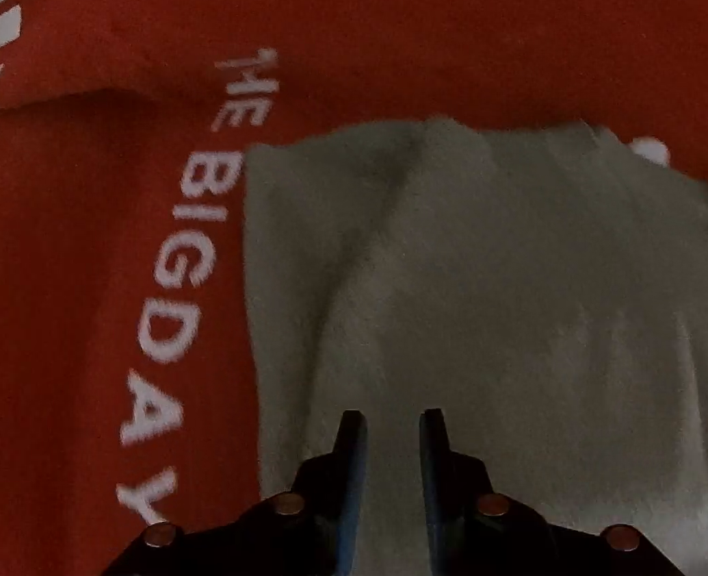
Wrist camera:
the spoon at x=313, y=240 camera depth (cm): Not in view.
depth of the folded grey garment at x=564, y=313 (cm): 15.0
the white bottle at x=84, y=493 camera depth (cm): No white bottle in this image.
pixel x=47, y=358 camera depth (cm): 17.5
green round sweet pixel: Not in this picture.
